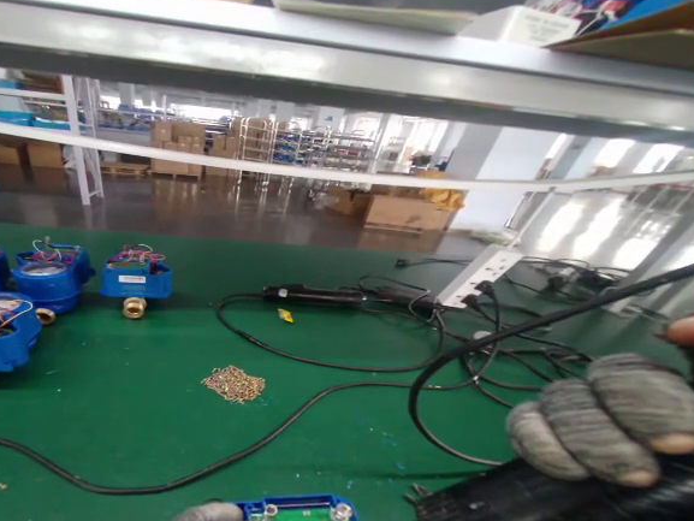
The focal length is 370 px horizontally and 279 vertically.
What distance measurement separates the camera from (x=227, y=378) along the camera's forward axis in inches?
17.83

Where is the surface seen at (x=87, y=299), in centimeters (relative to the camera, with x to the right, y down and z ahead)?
(-50.0, 9.1, 62.6)

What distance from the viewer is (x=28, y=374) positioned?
37.4 centimetres

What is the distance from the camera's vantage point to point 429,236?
6.549 m

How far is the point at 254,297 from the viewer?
2.376 feet

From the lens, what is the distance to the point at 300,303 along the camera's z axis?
30.77 inches

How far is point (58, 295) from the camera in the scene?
496 mm

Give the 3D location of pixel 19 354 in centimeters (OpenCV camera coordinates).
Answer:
(-37.2, 13.4, 33.3)

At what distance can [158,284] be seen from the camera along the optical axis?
58.1 cm

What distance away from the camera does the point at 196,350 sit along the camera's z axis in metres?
0.512

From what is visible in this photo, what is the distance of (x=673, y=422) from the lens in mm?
119
